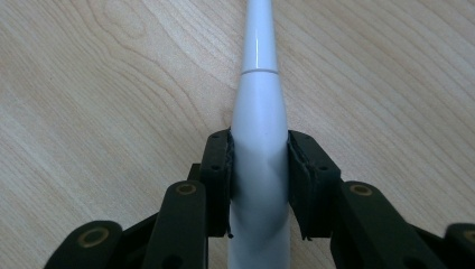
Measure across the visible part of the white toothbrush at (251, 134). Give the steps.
Actual size ~ 2.0 cm
Endpoints: (232, 134), (287, 134)
Size in pixels = 287 - 232 = 55 px
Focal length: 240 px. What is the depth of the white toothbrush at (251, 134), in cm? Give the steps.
Distance from the camera = focal length * actual size / size in pixels = 240 * 2.0 / 55 = 8.7 cm
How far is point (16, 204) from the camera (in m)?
0.111
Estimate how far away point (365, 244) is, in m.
0.052
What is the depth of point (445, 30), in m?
0.115
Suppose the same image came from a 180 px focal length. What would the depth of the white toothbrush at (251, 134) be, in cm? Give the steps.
Distance from the camera = focal length * actual size / size in pixels = 180 * 2.0 / 55 = 6.5 cm
